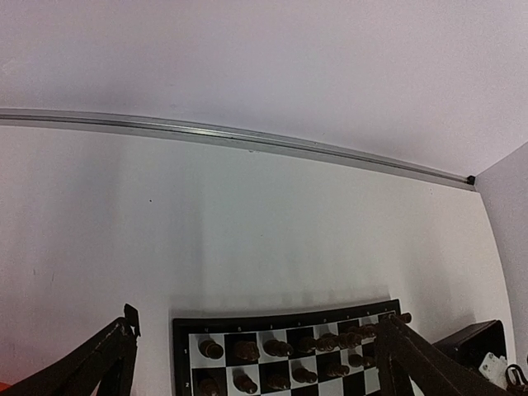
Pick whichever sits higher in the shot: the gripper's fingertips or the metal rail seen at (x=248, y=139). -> The metal rail seen at (x=248, y=139).
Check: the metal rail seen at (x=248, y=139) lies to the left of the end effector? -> Yes.
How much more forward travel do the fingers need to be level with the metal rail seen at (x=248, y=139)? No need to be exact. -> 32 cm.
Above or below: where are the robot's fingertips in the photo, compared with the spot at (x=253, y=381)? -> Above.
